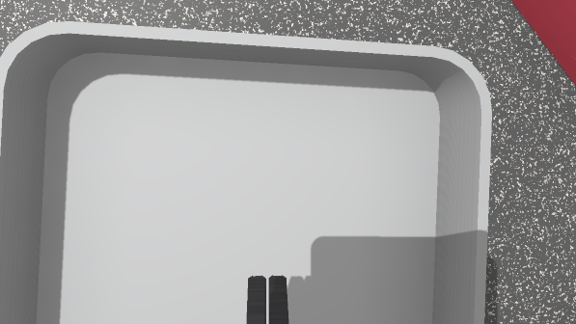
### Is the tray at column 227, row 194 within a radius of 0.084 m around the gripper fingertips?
Yes.

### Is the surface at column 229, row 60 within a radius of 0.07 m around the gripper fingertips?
No.

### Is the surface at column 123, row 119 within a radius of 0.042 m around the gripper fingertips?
No.

